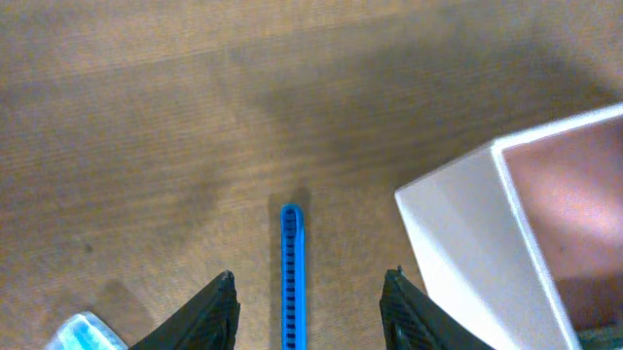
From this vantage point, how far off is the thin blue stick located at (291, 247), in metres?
About 0.17 m.
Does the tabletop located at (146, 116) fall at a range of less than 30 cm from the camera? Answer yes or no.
Yes.
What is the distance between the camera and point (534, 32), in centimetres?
About 22 cm.
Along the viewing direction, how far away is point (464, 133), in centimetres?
About 20 cm.
